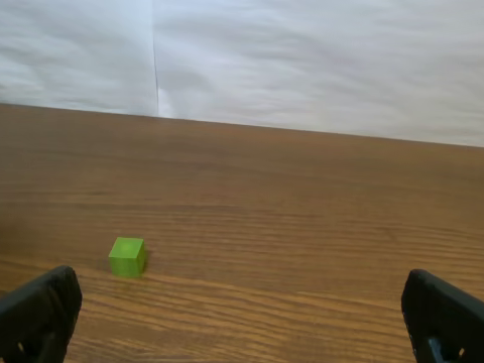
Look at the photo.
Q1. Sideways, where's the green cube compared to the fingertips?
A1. 4.2 in to the left

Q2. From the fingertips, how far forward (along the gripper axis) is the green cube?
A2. 6.4 in

